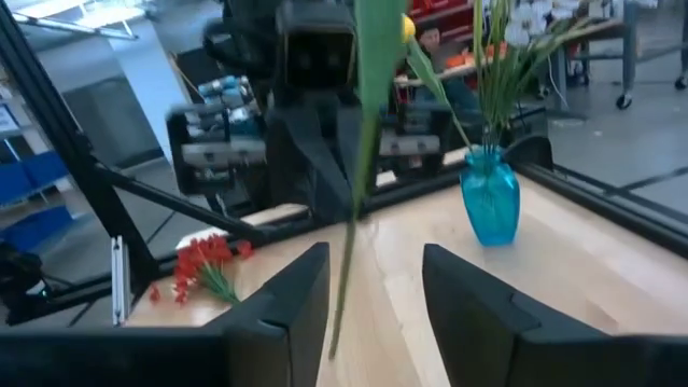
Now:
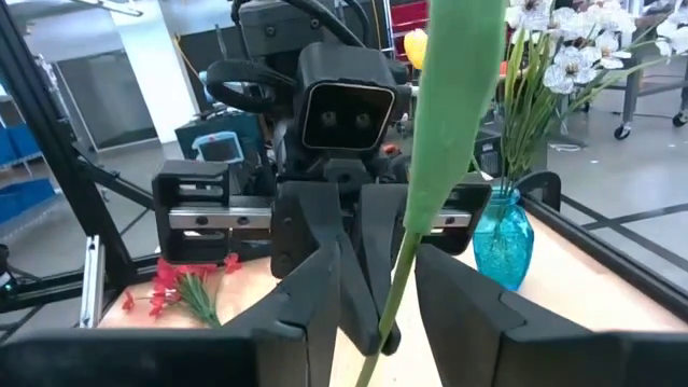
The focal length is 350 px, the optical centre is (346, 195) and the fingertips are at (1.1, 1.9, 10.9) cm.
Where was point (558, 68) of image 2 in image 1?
[515, 23]
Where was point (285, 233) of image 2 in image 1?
[278, 157]
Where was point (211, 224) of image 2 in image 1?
[217, 160]
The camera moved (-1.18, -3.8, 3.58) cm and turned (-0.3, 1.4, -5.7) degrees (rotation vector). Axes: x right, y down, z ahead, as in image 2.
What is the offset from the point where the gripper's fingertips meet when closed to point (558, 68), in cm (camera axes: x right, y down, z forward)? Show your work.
Match in image 1: (515, 23)
Lens distortion: small
Corrected for the turn = (515, 23) rotated by (0.3, -1.4, 5.7) degrees = (521, 40)
Disparity in x = 521 - 558 = -37 px
Pixels from centre = 521 - 346 = 175 px
Depth = (focal length × move right - pixels from centre × move ahead) / disparity = (350 × (-1.18) - 175 × 3.58) / (-37) = (-413 - 626.5) / (-37) = -1039.5 / (-37) = 28.1 cm
Right of the camera ≈ 17.3 cm
Down from the camera ≈ -10.3 cm
From the fingertips = (right, down, depth) - fingertips = (17.3, -10.3, 28.1) - (1.1, 1.9, 10.9) = (16.2, -12.2, 17.2) cm
Would closing now pinch that exact spot? no
